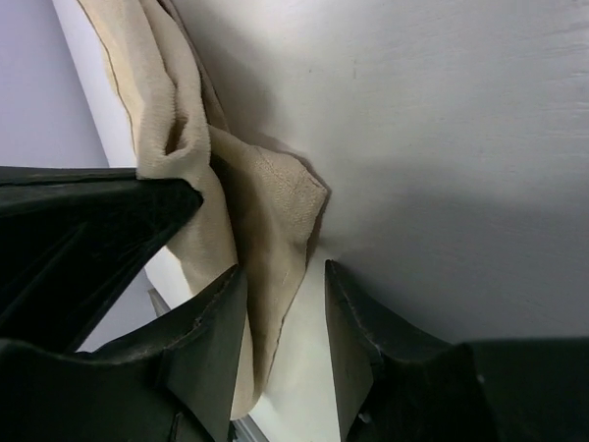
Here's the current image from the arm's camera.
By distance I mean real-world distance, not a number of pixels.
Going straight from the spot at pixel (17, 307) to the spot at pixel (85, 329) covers 2.1 centimetres.
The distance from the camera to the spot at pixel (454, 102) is 8.3 centimetres.
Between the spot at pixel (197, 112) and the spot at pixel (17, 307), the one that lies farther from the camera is the spot at pixel (197, 112).
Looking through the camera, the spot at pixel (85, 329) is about 12.7 centimetres away.
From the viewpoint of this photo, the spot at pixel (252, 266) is 18.7 centimetres away.
